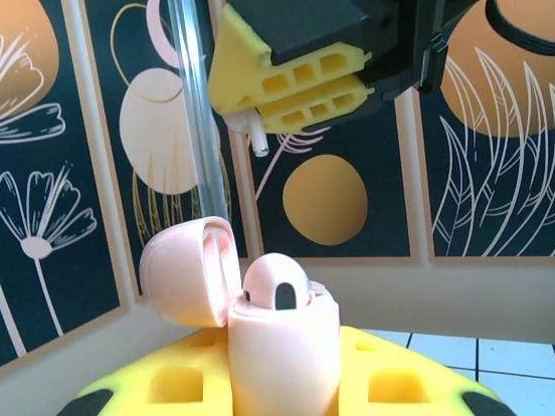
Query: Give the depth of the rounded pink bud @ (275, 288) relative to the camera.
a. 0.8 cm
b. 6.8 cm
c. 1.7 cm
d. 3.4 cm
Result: b.
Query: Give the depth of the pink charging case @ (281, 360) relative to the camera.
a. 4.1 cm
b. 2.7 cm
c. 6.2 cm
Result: c.
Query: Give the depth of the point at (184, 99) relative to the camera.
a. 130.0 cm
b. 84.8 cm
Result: b.
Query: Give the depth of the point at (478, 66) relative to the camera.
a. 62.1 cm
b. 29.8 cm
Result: a.
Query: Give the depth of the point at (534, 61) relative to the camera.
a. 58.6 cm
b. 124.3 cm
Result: a.
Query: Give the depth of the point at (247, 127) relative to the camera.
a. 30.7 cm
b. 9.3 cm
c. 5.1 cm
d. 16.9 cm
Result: d.
